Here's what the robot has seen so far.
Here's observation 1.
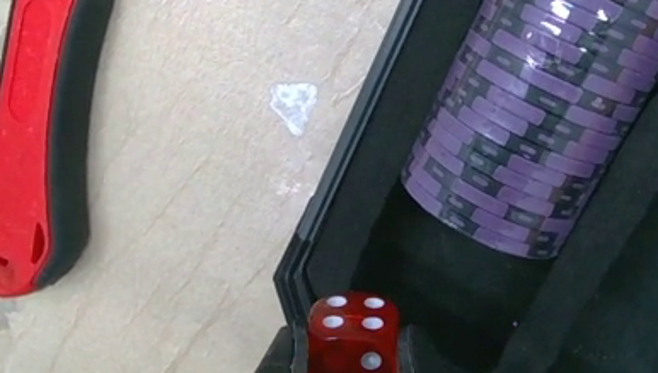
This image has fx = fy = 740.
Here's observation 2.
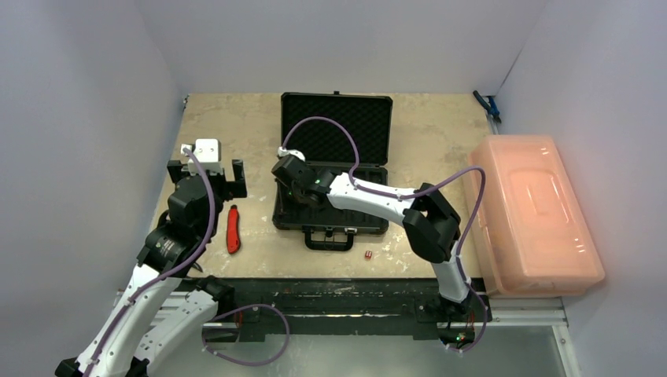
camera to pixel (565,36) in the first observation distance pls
135 mm.
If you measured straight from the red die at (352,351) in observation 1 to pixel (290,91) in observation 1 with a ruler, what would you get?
123 mm.
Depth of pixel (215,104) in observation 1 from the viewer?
253 mm.
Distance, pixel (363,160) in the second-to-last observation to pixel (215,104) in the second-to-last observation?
92 mm.
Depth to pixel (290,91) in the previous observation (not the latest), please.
240 mm.
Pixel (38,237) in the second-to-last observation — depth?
275 mm.
